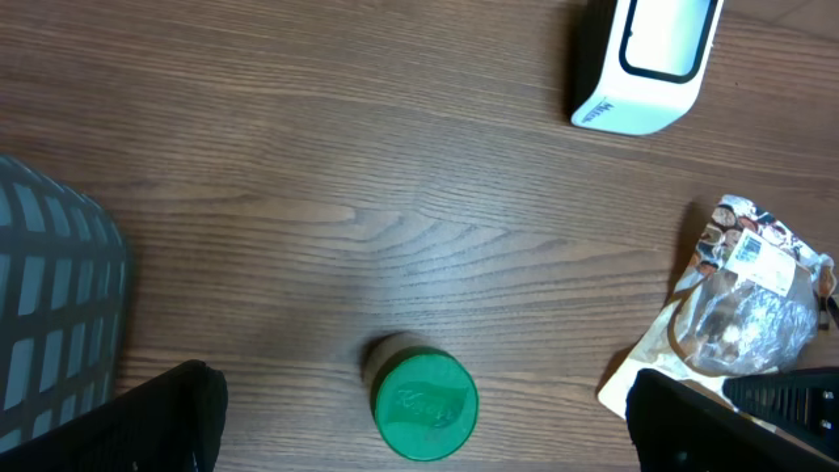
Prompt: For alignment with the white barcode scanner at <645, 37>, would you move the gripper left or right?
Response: Confirmed: right.

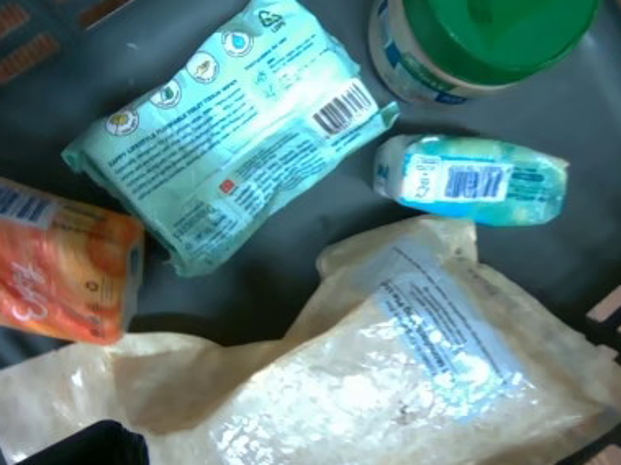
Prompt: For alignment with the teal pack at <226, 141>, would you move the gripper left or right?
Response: Confirmed: left.

